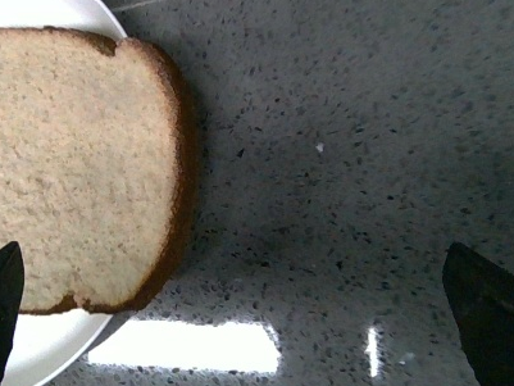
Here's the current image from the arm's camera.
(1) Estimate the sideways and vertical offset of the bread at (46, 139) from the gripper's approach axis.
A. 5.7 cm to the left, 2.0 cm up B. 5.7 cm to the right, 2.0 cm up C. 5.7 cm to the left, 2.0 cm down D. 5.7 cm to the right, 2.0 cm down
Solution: C.
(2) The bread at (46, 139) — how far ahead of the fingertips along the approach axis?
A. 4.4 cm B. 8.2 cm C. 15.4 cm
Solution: B.
